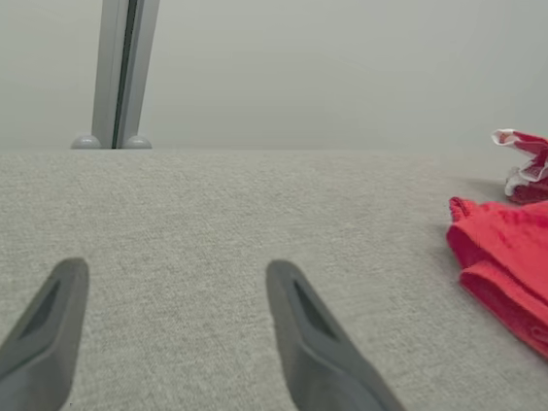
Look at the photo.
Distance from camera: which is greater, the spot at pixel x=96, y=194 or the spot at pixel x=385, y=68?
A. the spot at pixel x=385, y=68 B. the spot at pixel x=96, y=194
A

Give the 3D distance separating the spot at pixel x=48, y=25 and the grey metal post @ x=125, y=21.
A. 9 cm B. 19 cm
A

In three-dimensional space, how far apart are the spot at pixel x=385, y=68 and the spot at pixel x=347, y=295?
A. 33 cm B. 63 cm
B

